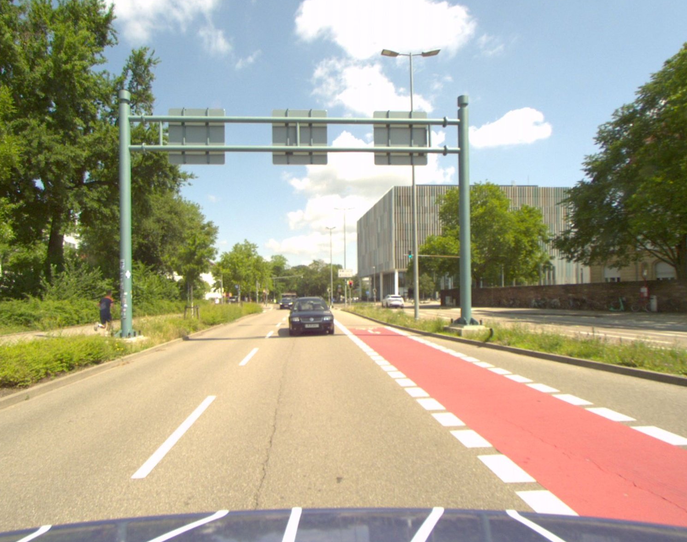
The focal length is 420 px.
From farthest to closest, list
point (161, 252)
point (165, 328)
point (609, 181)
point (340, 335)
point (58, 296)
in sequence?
point (161, 252)
point (609, 181)
point (58, 296)
point (340, 335)
point (165, 328)

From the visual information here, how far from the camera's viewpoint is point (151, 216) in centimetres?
2824

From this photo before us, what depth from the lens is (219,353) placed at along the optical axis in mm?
11832

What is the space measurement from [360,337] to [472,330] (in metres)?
3.97

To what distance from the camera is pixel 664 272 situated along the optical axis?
49177 mm

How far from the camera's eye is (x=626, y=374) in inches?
300

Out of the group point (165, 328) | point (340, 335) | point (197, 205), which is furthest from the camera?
point (197, 205)

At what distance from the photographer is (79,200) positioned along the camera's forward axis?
20.6m

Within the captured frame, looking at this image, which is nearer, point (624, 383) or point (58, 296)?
point (624, 383)

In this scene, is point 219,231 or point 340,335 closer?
point 340,335

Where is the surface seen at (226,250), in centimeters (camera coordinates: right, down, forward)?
(-2247, -372, 7692)

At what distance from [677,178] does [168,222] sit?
113 ft

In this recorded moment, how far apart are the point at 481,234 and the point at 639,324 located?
31119mm

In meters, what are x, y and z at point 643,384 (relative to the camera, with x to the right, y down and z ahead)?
(4.63, 1.82, 7.07)

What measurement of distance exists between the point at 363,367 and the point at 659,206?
79.6 ft

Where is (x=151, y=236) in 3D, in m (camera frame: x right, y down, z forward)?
(-16.07, -2.80, 33.11)

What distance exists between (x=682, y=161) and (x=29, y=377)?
3139 cm

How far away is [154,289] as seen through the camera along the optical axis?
95.9 ft

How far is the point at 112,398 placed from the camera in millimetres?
6678

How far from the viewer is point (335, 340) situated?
14994 millimetres

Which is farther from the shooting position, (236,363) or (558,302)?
(558,302)

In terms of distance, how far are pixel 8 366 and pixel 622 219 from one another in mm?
33276

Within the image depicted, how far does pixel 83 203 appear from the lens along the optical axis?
67.6 ft
